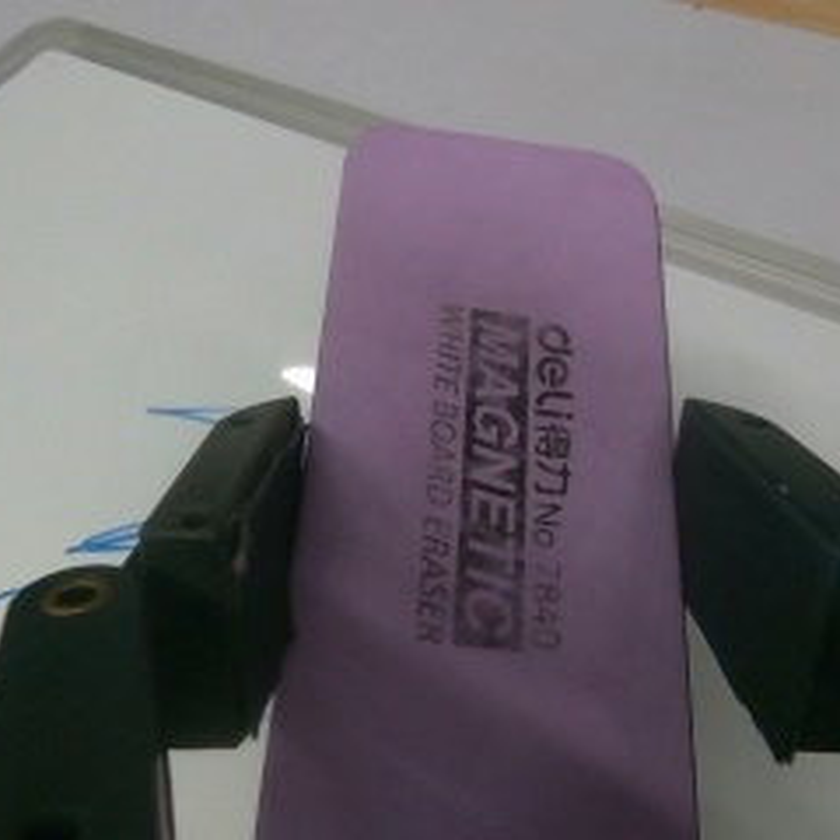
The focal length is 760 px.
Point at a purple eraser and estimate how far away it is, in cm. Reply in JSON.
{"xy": [481, 705], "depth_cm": 8.2}
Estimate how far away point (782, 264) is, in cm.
20.1
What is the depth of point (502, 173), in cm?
11.1
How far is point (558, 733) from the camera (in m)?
0.081
